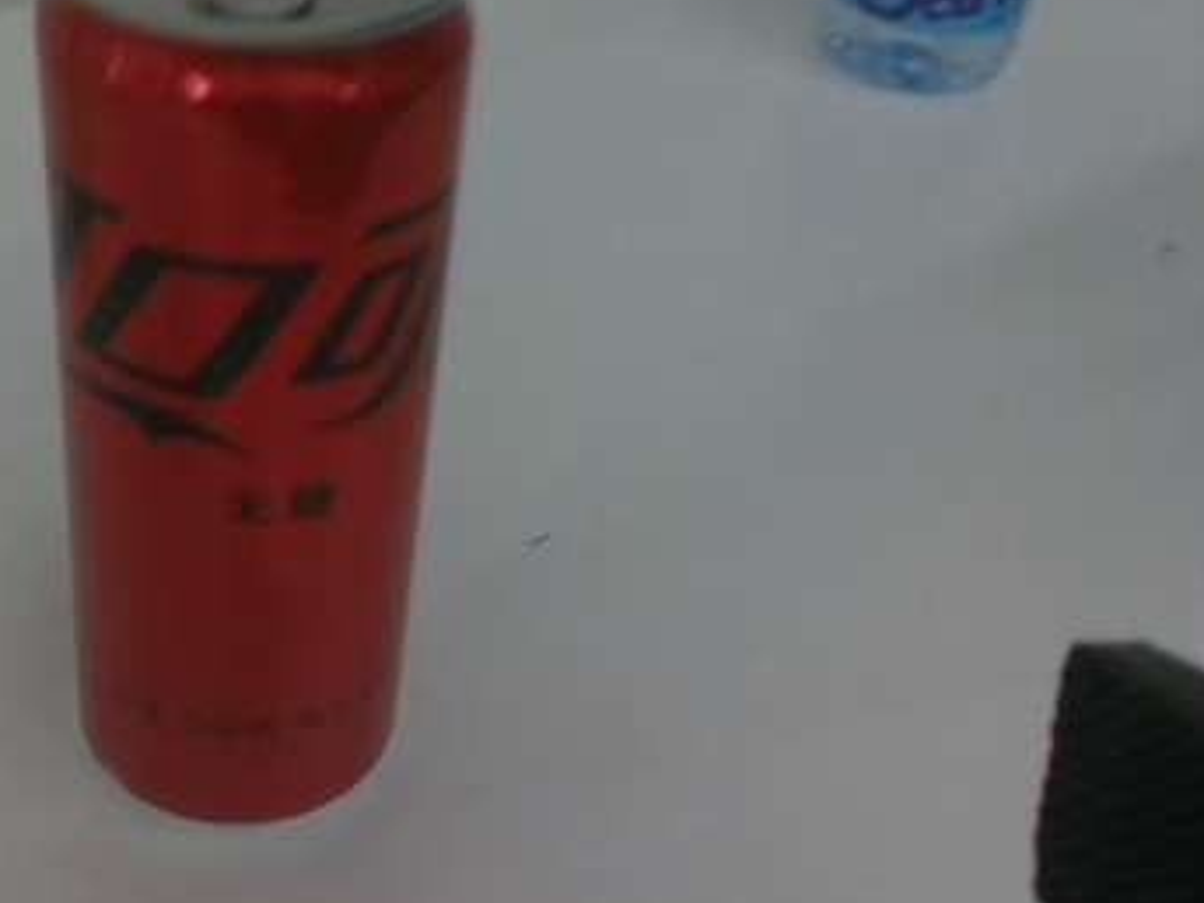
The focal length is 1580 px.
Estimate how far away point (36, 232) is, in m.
0.415
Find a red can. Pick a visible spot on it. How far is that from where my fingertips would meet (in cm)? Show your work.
Where the fingertips would meet: at (420, 794), depth ~ 11.9 cm
Red can: at (250, 15), depth ~ 18.4 cm
Forward = object depth - fingertip depth = 18.4 - 11.9 = 6.5 cm
Right of the fingertips ~ -1.8 cm
Down from the fingertips ~ -7.5 cm
Total distance = sqrt(forward**2 + right**2 + down**2) = sqrt(6.5**2 + (-1.8)**2 + (-7.5)**2) = 10.1 cm
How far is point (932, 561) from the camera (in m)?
0.335
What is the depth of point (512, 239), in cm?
42.6
